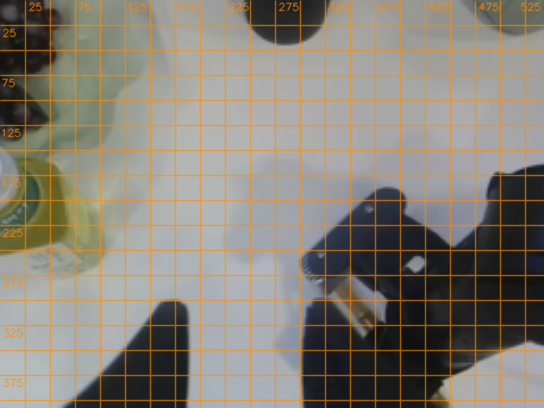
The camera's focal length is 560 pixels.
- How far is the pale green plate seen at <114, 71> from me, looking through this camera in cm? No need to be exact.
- 49 centimetres
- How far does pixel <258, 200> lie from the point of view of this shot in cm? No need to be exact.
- 50 centimetres
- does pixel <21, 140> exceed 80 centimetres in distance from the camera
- Nope
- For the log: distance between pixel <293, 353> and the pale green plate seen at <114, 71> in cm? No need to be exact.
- 29 centimetres
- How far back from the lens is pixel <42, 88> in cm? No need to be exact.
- 50 centimetres
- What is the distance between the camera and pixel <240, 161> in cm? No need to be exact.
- 51 centimetres
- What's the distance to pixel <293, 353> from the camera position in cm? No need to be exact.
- 47 centimetres
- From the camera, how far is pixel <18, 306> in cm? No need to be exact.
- 46 centimetres
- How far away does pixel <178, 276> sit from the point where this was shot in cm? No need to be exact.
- 48 centimetres
